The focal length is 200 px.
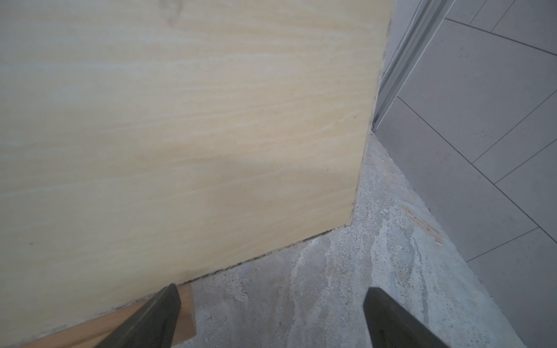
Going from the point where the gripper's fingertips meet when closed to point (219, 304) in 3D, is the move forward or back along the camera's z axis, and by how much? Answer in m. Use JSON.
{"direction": "forward", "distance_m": 0.063}

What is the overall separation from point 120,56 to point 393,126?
39.9 centimetres

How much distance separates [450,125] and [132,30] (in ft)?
1.167

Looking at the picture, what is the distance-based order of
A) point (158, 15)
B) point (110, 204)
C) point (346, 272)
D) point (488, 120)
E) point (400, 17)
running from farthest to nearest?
1. point (400, 17)
2. point (488, 120)
3. point (346, 272)
4. point (110, 204)
5. point (158, 15)

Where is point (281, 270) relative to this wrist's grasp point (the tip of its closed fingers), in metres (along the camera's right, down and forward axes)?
(0.009, 0.027, 0.088)

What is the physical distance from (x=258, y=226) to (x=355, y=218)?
15.8 cm

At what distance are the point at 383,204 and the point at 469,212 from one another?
3.59 inches

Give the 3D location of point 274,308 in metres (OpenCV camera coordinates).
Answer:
(0.002, 0.098, 0.163)

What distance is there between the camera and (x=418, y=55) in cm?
31.1

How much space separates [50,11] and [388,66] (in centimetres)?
43.0

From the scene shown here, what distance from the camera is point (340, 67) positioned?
10.2 cm

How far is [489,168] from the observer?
0.224 metres

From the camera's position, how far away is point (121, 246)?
0.098 m

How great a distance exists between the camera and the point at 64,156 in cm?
7.5

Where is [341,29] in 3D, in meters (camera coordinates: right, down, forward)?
(0.034, -0.068, 0.093)

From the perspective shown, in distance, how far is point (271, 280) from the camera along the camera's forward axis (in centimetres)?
17.7

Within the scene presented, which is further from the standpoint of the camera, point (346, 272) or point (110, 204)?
point (346, 272)

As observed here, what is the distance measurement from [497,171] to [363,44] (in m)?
0.242

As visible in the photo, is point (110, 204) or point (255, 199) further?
point (255, 199)

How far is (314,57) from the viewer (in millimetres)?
95

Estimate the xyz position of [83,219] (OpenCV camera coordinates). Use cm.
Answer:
(-8.3, 1.5, 8.6)

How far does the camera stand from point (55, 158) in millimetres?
74

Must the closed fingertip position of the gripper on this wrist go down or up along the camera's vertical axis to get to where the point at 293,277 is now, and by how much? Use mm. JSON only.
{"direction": "down", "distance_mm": 32}

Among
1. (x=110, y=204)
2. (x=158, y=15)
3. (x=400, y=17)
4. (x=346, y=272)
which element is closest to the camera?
(x=158, y=15)

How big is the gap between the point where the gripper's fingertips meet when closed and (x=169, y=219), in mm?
63

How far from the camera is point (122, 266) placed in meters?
0.103

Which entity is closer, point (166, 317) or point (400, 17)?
point (166, 317)
